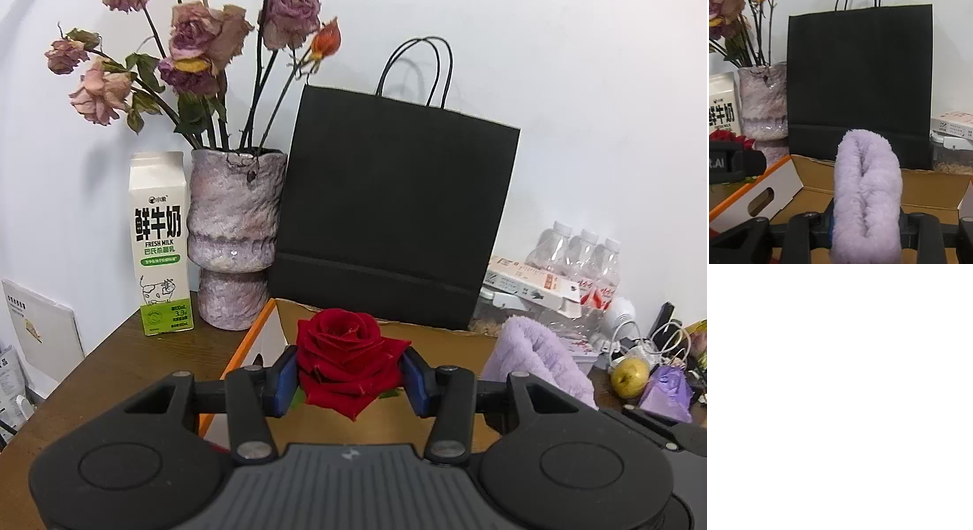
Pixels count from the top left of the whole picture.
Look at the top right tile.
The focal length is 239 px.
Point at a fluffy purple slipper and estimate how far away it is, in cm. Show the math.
Pixel: (867, 198)
Edges: (833, 198), (901, 199)
Size in the image = sqrt((901 - 833)^2 + (199 - 198)^2) = 68 px
True size: about 3.2 cm
Depth = focal length * true size / size in the image = 239 * 3.2 / 68 = 11.2 cm
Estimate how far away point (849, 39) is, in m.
0.34
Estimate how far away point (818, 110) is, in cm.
39.4
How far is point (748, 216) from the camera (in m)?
0.30
